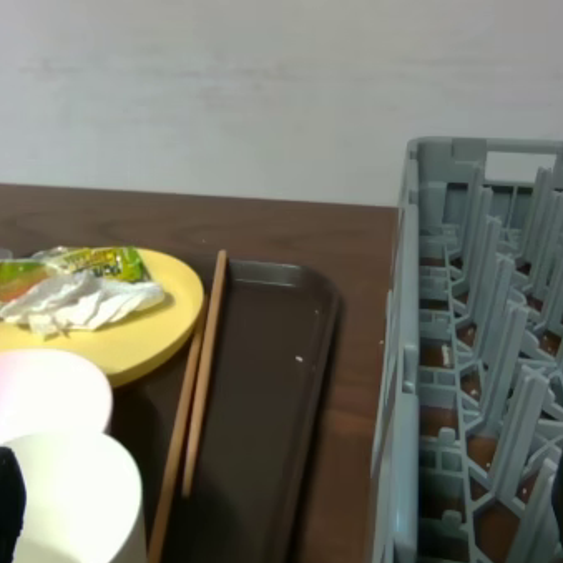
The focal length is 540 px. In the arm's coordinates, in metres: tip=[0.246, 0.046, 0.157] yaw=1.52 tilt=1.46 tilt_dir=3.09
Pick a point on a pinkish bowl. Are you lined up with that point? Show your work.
Pinkish bowl: pixel (10, 396)
Going straight down, the gripper lands: below the image
Error right in the image ≈ -0.162 m
Error up in the image ≈ 0.175 m
Image right, in the arm's axes = (cos(yaw), sin(yaw)) = (cos(1.52), sin(1.52)) = (0.051, 0.999)
Image up, in the arm's axes = (-sin(yaw), cos(yaw)) = (-0.999, 0.051)
Move = error right × image right + error up × image up = -0.162 × (0.051, 0.999) + 0.175 × (-0.999, 0.051) = (-0.183, -0.153) m
New position = tip + move = (0.246, 0.046) + (-0.183, -0.153) = (0.063, -0.107) m
Length of the move = √((-0.183)² + (-0.153)²) = 0.239 m
Lined up (within 0.02 m)? 0.239 ≥ 0.02, so no
